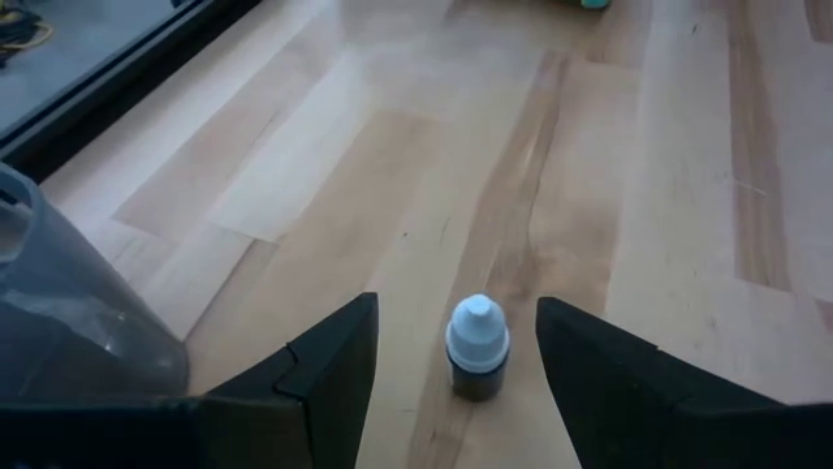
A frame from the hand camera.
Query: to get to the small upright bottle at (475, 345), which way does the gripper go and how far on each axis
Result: 0.4 cm to the right / 0.9 cm down / 0.2 cm back
